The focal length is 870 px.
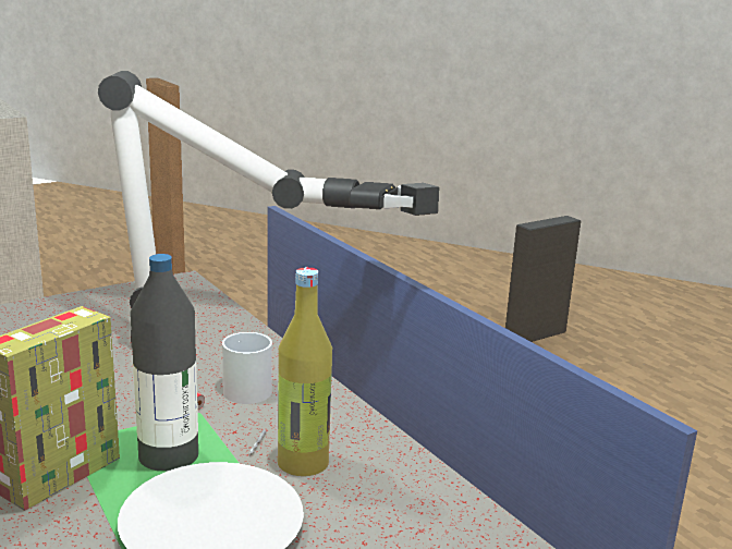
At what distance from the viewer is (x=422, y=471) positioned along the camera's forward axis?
4.209ft

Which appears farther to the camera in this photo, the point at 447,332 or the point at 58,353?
the point at 447,332

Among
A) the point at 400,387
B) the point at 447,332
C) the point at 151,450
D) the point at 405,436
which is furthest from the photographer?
the point at 400,387

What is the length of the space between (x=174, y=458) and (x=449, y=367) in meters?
0.552

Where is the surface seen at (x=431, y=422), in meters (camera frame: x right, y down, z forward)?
(0.125, 0.280, 1.659)

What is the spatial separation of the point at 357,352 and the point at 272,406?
0.431m

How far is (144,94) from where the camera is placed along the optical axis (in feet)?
4.791

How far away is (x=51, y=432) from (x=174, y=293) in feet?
0.807

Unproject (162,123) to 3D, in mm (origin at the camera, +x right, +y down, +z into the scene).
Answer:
(-346, -257, 1477)

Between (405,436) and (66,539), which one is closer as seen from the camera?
(66,539)

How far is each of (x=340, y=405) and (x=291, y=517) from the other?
336 mm

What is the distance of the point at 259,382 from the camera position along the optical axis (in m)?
1.438

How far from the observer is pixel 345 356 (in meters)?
1.889

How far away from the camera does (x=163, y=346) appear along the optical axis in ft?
3.871

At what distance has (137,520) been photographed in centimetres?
112.1

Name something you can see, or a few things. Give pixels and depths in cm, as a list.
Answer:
- plate [211,510]: 116.2 cm
- mug [247,368]: 142.0 cm
- bottle [165,370]: 119.3 cm

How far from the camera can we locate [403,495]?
1.225 metres

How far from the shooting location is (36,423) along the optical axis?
3.702 feet
